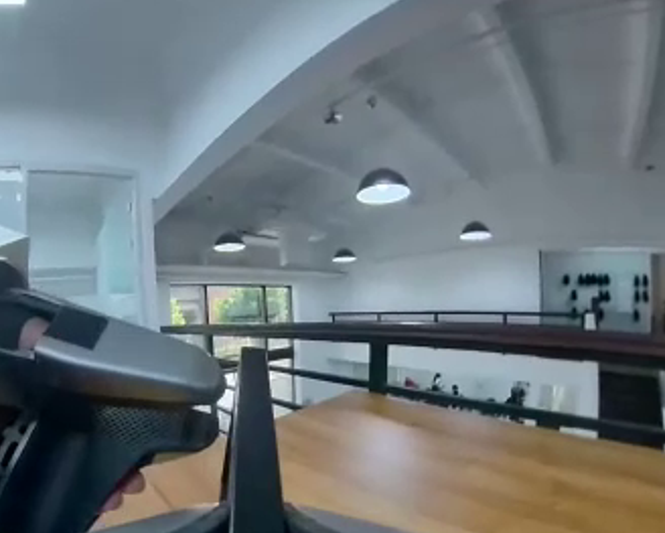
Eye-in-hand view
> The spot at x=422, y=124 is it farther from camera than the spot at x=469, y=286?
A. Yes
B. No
B. No
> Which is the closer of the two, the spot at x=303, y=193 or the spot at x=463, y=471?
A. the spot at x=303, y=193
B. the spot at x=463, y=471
B. the spot at x=463, y=471
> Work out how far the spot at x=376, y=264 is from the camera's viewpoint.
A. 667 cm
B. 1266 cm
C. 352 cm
A. 667 cm
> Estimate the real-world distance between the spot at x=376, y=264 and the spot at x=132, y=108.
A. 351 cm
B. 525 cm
B. 525 cm
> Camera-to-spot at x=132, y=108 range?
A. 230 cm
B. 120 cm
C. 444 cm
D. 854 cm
A. 230 cm
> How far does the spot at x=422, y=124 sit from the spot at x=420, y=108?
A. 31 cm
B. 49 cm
A. 31 cm
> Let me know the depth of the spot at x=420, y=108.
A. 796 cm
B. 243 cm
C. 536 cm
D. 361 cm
D. 361 cm
